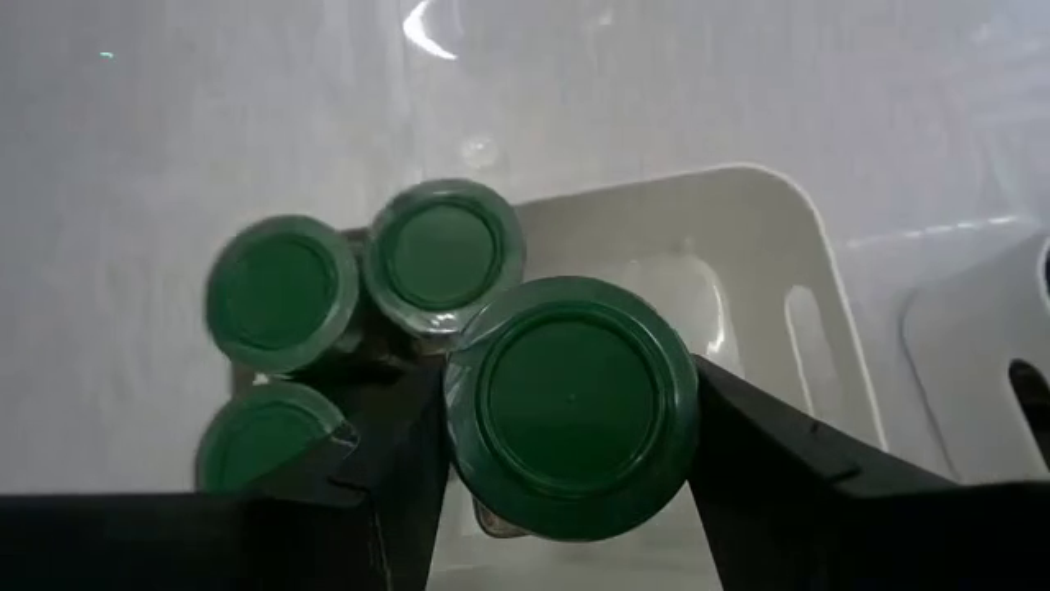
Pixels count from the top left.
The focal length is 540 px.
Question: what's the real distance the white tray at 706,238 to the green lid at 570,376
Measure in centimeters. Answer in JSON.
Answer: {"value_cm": 18.8}

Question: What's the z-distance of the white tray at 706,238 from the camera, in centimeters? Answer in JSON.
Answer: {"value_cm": 25.1}

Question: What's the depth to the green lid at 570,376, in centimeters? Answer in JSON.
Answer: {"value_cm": 8.5}

